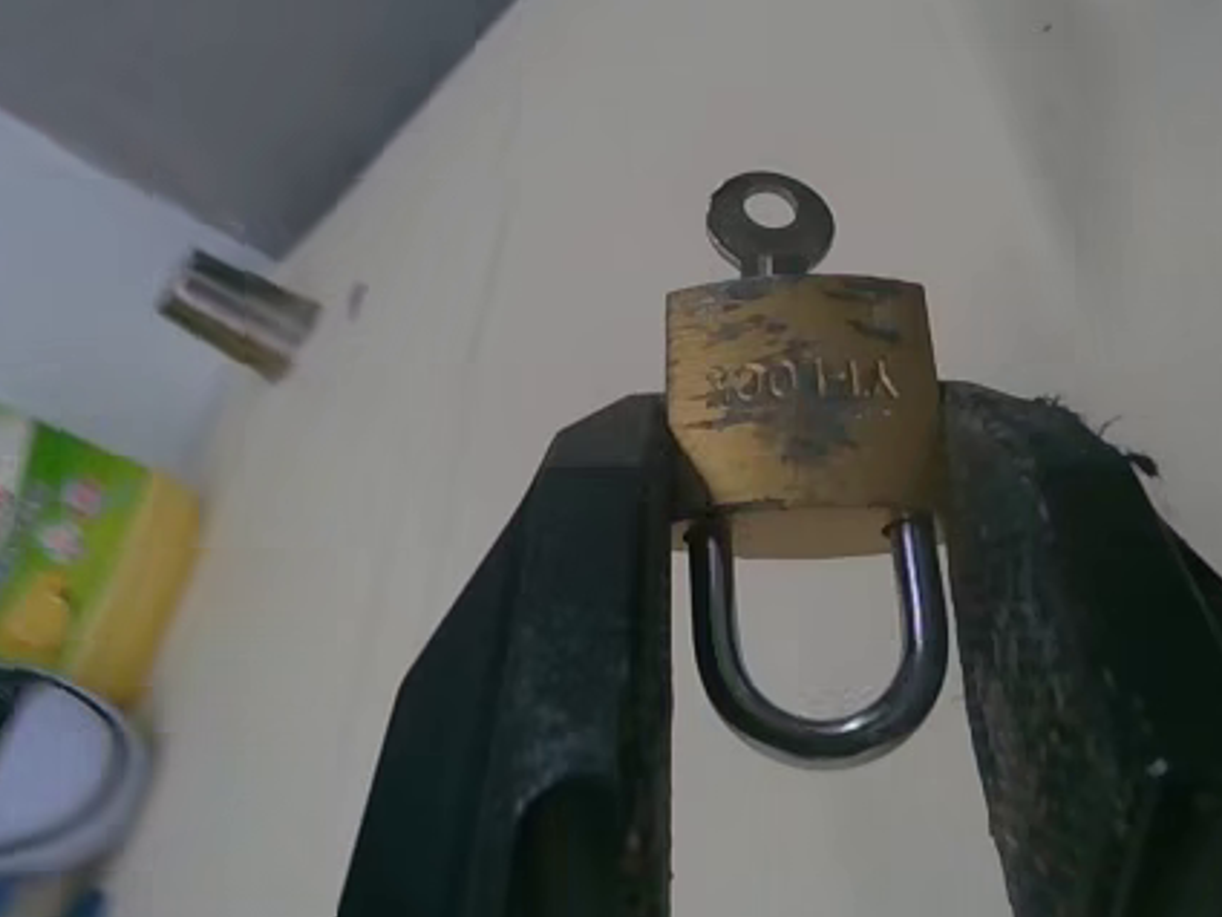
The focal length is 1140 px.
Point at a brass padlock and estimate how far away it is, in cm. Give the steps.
Pixel: (805, 396)
Edge pixels: (687, 472), (943, 460)
Apparent size = √((943 − 687)² + (472 − 460)²) = 256 px
True size ≈ 2.1 cm
Distance = focal length × true size / apparent size = 1140 × 2.1 / 256 = 9.4 cm
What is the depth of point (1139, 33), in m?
0.23
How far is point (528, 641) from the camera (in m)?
0.07
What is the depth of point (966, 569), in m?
0.09
